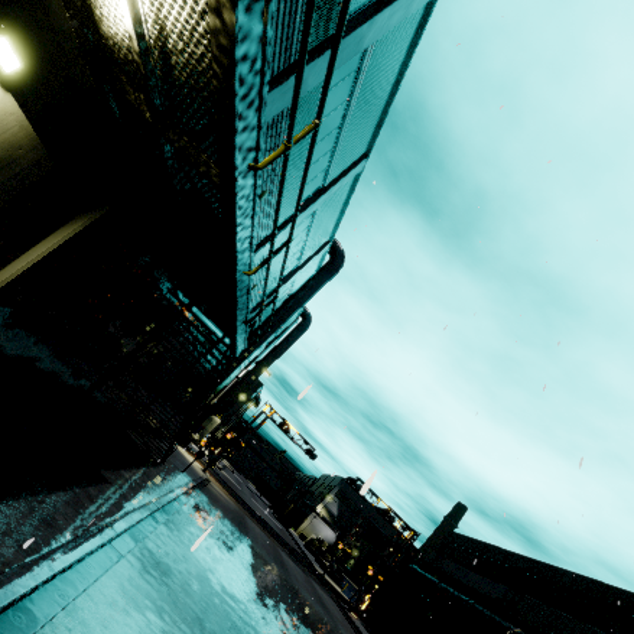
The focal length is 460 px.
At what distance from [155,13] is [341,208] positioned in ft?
64.9

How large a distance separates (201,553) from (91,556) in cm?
760

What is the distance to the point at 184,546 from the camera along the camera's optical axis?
13.6 metres

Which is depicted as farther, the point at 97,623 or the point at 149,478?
the point at 149,478

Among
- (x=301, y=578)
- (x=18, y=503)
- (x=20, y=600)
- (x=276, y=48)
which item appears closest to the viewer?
(x=20, y=600)

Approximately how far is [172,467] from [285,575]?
9.45 m

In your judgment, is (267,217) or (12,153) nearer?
(12,153)

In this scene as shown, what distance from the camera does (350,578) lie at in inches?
2207

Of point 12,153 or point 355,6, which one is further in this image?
point 355,6

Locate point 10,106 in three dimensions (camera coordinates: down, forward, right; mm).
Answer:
(-2578, 6312, -3796)

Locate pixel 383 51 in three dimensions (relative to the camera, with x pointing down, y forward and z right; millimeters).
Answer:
(-7445, 13851, 1958)

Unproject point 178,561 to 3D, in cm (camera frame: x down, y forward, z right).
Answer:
(652, 1190, -364)

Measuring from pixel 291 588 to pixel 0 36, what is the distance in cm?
2539

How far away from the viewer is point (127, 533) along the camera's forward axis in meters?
10.4

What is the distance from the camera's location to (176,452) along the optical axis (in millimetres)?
33353

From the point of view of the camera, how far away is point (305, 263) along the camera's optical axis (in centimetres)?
2677

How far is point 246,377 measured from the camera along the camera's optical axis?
39343mm

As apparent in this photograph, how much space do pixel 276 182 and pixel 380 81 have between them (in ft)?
15.4

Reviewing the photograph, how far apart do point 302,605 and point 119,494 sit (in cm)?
1479

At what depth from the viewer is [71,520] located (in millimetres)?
7946

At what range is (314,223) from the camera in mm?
22159

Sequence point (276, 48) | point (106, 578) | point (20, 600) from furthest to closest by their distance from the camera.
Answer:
point (276, 48) > point (106, 578) > point (20, 600)

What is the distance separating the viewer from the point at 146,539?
11361 millimetres
